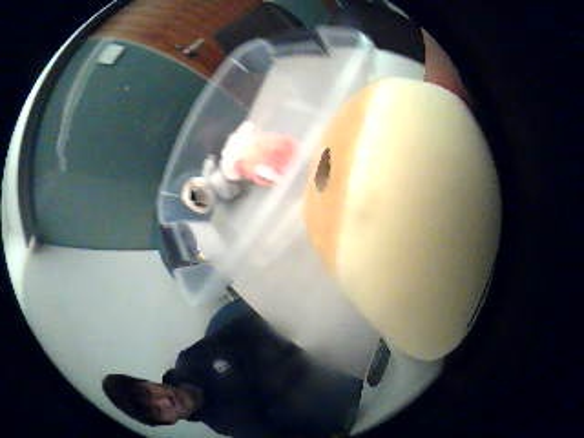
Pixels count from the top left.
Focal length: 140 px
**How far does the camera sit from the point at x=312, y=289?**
Somewhere near 23.5 centimeters.

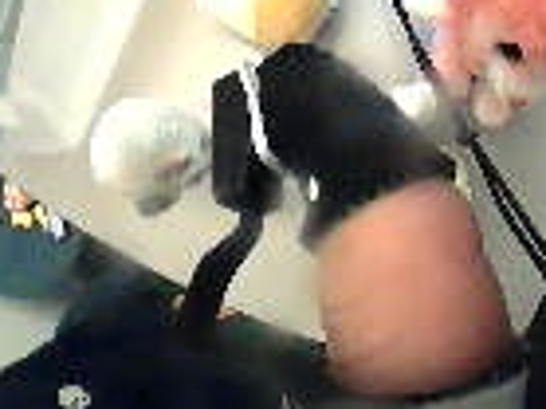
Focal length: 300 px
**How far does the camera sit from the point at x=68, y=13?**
Somewhere near 20.7 centimeters.

